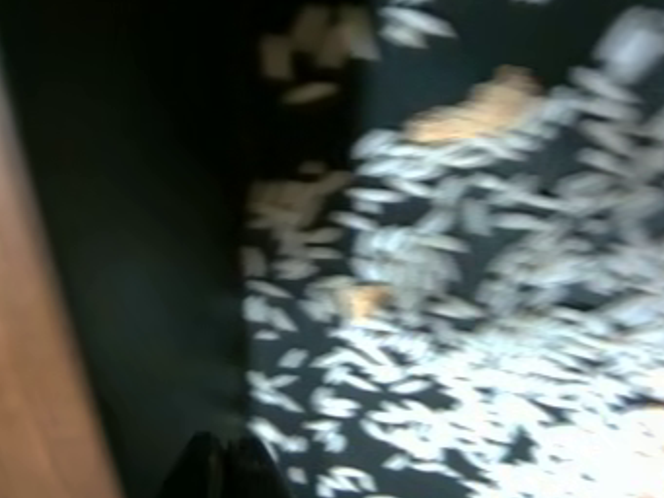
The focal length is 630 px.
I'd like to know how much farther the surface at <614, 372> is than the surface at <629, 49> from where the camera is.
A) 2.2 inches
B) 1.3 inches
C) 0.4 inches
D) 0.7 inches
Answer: B
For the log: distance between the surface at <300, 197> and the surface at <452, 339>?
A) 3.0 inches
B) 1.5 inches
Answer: B
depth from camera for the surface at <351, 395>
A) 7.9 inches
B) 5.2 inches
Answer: B
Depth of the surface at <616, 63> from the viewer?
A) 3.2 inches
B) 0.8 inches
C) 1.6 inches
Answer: A
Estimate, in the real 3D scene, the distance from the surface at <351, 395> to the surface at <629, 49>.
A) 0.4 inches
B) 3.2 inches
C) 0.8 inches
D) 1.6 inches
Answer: B
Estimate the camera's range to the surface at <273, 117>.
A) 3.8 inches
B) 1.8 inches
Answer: A
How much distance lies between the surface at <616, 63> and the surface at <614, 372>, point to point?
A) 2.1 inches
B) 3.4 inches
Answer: A
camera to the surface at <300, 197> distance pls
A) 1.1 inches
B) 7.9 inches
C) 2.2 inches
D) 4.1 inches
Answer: D
